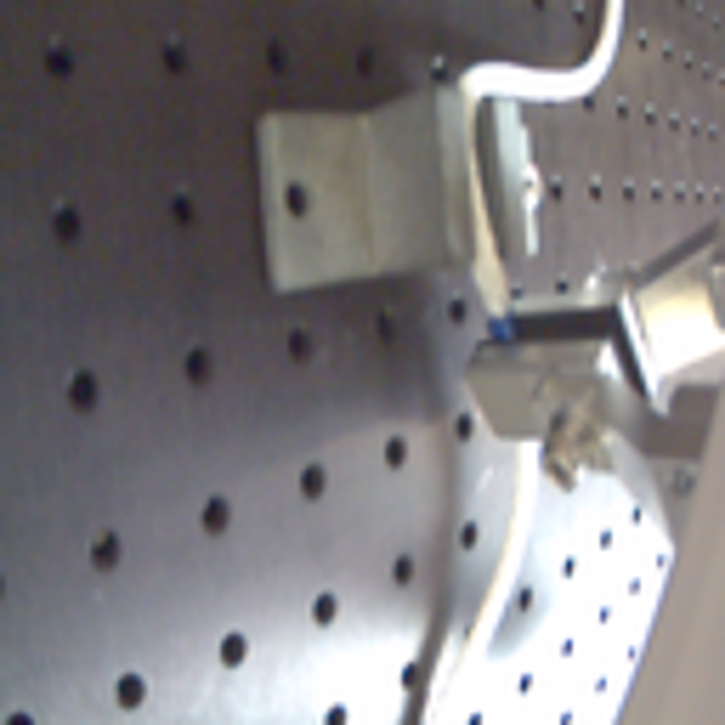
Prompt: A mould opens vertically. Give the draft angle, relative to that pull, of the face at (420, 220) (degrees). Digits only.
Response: 0

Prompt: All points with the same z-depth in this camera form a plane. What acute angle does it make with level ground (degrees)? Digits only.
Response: 35

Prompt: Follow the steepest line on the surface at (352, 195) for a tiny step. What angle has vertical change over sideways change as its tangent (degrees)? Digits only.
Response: 1

